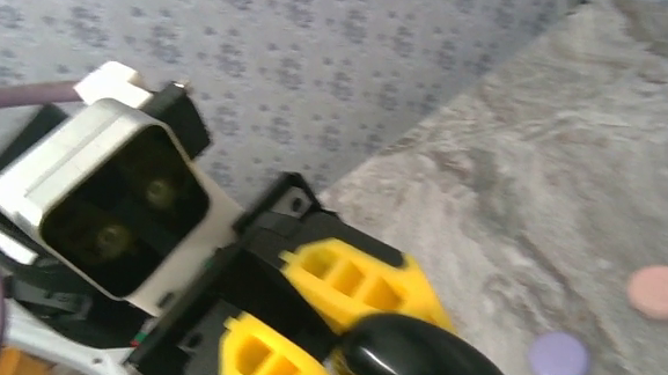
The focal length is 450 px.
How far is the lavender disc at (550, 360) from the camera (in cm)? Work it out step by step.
Physical size ≈ 4.7 cm
Edges: (531, 369), (583, 346)
Size in the image = √((583 − 531)² + (369 − 346)²) = 57 px
Depth = focal length × physical size / size in the image = 450 × 4.7 / 57 = 37.1 cm
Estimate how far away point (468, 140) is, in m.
0.632
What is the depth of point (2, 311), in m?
0.240
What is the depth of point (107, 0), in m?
0.528
